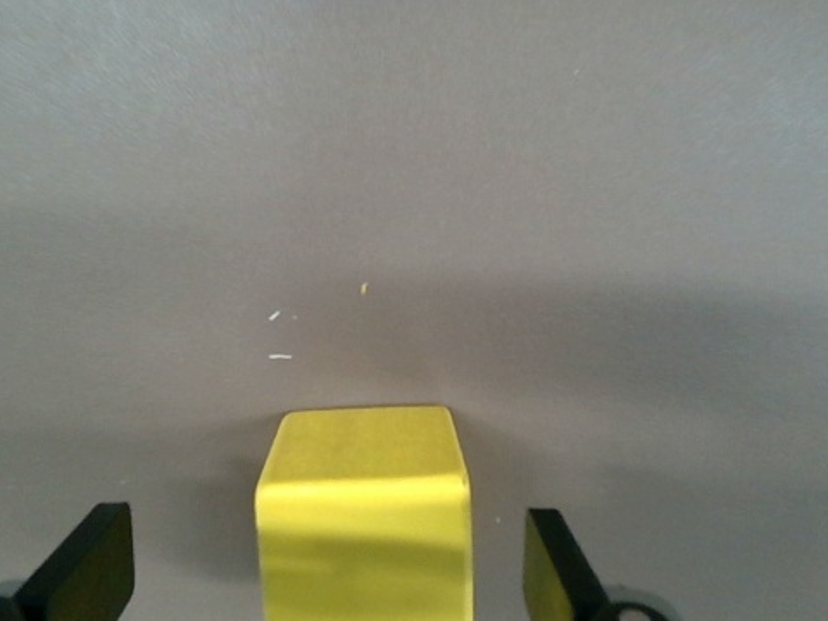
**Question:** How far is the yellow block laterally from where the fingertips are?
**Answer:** Right by 8 mm.

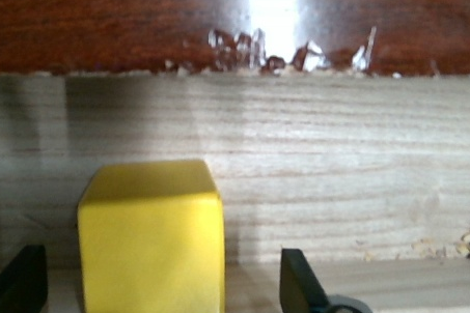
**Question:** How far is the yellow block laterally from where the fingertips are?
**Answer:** Left by 4 mm.

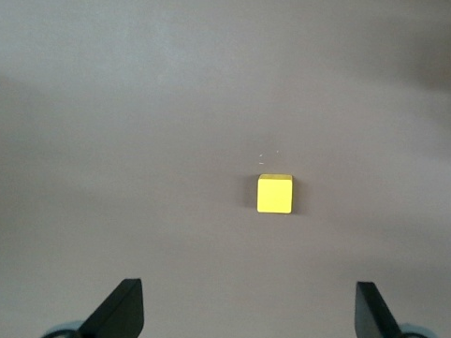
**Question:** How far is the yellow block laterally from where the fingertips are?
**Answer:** Right by 13 mm.

